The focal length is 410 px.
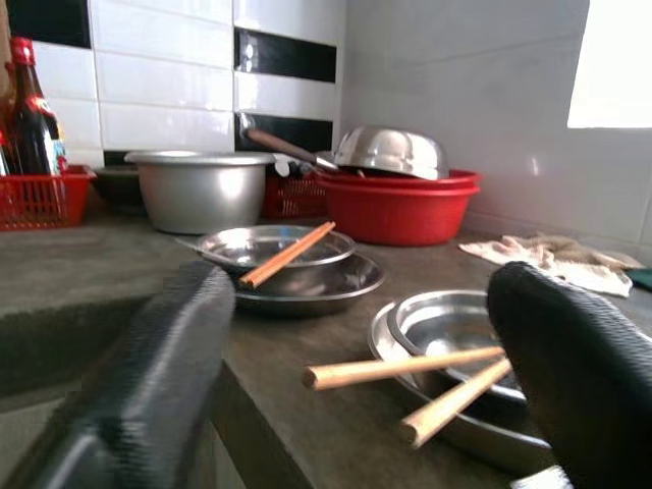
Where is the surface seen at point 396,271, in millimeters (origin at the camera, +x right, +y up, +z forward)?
(87, -42, 524)

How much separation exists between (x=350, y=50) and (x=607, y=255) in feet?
2.522

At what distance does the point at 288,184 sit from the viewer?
0.817 metres

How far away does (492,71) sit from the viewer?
750 millimetres

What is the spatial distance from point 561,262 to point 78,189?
740 millimetres

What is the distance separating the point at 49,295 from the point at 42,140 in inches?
14.28

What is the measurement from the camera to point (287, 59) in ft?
3.323

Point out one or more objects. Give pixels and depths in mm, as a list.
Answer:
- tiled wall [153,92]: 886 mm
- chopsticks [408,368]: 171 mm

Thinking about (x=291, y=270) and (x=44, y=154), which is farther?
(x=44, y=154)

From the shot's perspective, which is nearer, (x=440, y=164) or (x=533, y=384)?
(x=533, y=384)

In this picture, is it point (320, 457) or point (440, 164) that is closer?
point (320, 457)

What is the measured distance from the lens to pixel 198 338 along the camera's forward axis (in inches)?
2.81

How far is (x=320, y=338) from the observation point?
32.8cm

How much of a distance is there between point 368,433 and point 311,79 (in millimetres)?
975

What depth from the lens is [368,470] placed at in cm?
19.9

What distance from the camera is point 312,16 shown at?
1020 millimetres

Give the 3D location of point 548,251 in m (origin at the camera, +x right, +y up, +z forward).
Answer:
(0.330, -0.020, 0.618)

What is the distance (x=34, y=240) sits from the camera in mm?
579
